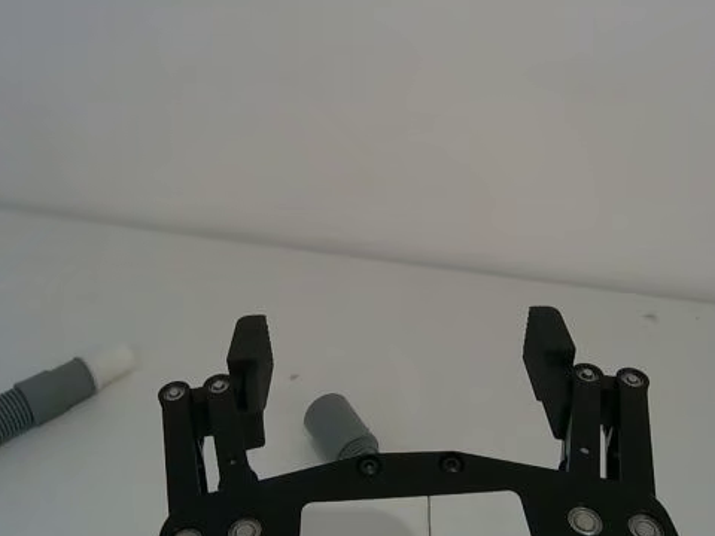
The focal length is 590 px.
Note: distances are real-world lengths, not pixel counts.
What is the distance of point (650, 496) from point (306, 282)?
346 millimetres

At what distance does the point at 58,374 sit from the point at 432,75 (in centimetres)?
30.3

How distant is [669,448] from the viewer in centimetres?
32.1

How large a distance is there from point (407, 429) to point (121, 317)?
209mm

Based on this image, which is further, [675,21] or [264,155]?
[264,155]

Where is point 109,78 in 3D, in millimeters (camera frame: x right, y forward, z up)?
(-192, 458, 147)

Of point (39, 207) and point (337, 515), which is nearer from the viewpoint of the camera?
point (337, 515)

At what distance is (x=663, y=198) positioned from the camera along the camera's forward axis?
0.418 m

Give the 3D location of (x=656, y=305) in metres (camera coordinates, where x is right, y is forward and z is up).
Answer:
(0.227, 0.436, -0.029)

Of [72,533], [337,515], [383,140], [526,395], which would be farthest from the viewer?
[383,140]

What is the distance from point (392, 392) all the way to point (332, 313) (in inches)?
3.29

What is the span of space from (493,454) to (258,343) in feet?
0.667

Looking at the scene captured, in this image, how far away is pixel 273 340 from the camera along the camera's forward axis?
38.6 centimetres

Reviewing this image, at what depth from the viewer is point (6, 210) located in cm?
53.0

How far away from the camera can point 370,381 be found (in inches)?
14.05

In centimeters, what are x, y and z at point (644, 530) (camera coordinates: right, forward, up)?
(5.3, 10.5, -4.9)

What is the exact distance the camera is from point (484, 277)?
461 mm

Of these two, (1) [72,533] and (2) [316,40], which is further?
(2) [316,40]

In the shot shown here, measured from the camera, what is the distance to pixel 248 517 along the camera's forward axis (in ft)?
0.363

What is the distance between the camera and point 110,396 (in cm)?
34.2

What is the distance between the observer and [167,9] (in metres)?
0.420

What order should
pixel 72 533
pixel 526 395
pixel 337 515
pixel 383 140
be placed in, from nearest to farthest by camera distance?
1. pixel 337 515
2. pixel 72 533
3. pixel 526 395
4. pixel 383 140

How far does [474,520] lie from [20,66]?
50.4cm
